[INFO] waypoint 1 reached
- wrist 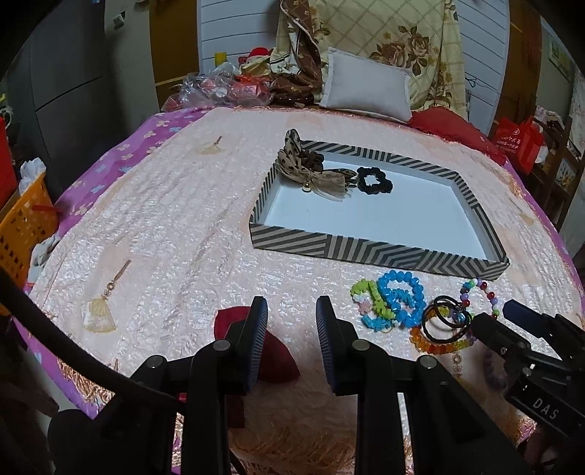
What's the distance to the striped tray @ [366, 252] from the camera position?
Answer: 0.214 metres
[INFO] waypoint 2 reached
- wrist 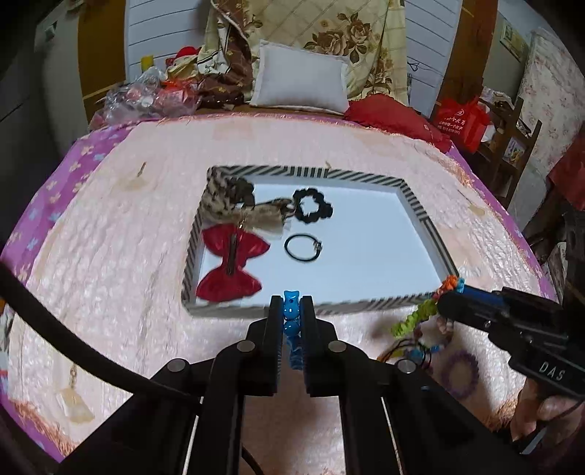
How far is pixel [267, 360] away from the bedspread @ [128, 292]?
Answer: 0.230 metres
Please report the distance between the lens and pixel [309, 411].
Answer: 0.164 metres
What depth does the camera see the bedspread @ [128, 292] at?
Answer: 0.210 metres
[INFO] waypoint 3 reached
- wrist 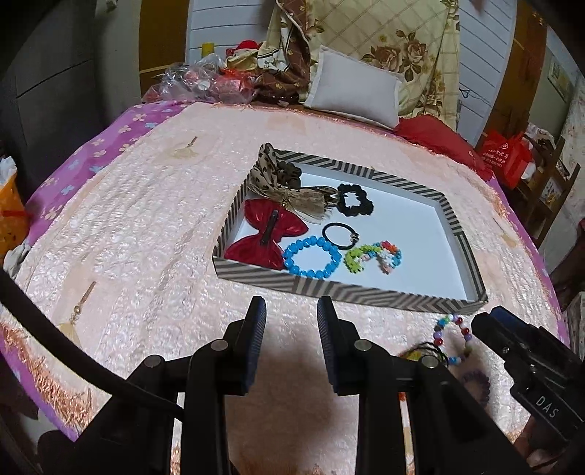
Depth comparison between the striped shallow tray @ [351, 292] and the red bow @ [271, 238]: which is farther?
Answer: The red bow
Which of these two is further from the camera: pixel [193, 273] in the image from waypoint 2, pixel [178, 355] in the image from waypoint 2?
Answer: Pixel [193, 273] in the image from waypoint 2
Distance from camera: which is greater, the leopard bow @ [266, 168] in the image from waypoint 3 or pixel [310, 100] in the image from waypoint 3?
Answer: Pixel [310, 100] in the image from waypoint 3
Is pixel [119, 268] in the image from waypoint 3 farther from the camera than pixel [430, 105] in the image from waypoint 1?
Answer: No
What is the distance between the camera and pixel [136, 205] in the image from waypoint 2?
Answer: 0.300 metres
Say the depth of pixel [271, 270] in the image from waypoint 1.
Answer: 0.225 metres
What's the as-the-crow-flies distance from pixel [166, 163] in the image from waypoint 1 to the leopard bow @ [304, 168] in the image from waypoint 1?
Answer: 0.290 metres
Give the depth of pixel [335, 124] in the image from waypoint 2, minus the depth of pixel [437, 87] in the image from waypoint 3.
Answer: -0.100 metres
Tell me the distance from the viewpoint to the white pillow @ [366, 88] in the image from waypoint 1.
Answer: 0.746 metres
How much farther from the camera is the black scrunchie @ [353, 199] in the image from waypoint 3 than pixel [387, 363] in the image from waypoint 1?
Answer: 0.264 metres
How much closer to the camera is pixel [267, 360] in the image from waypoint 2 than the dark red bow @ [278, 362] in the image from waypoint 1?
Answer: 0.078 metres
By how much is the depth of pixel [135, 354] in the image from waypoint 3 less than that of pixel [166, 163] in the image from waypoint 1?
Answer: 0.234 metres
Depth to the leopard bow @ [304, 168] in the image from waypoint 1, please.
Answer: 0.309 metres
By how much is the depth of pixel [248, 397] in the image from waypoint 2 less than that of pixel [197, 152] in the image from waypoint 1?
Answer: 0.249 metres
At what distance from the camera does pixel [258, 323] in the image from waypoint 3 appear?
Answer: 0.100 metres
